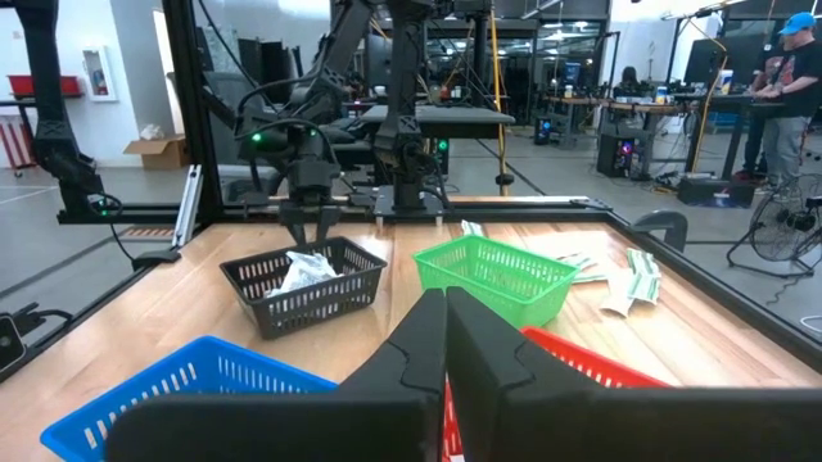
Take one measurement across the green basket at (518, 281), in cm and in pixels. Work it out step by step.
Actual size ≈ 17.1 cm
Edge pixels: (415, 255), (563, 302)
Apparent size = √((563 - 415)² + (302 - 255)²) = 155 px
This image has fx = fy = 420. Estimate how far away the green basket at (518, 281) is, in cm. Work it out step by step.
Distance = focal length × actual size / apparent size = 420 × 17.1 / 155 = 46.3 cm
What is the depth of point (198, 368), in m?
0.317
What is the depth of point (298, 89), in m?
0.623
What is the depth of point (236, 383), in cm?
31.6
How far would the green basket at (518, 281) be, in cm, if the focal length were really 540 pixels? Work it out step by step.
Distance = focal length × actual size / apparent size = 540 × 17.1 / 155 = 59.6 cm
